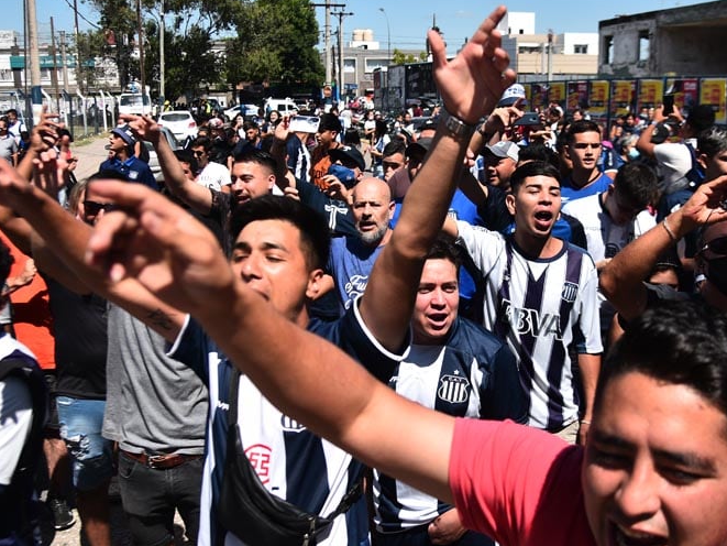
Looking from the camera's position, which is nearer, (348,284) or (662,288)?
(662,288)

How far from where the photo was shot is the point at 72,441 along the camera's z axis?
4.41 meters

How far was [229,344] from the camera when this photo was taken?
1372mm

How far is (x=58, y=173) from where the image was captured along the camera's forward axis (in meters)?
2.74

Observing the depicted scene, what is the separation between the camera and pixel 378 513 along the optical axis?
3.31 meters

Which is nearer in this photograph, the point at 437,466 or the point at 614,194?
the point at 437,466

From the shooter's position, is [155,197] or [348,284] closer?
[155,197]

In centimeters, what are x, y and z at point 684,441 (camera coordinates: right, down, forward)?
(52, 28, 131)

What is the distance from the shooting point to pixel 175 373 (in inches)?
150

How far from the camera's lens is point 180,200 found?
4.93 metres

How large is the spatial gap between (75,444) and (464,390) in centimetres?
231

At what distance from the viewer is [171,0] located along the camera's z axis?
58.0 meters

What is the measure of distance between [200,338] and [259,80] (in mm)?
62009

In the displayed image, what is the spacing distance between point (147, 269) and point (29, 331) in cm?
383

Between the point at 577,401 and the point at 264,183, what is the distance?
2455 mm

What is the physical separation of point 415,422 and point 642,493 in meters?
0.49

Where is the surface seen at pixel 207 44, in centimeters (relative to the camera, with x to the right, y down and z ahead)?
(-1154, -1690, 6108)

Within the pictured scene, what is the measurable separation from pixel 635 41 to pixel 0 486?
35732 millimetres

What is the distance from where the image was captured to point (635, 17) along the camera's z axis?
33923 mm

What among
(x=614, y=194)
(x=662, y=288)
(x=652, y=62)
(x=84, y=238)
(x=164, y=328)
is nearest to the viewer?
(x=84, y=238)

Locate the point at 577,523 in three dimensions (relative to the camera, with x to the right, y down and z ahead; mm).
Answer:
(420, 490, 1578)

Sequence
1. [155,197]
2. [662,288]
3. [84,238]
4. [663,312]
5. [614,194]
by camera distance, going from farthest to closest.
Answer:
[614,194], [662,288], [84,238], [663,312], [155,197]

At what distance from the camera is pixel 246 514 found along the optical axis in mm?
2232
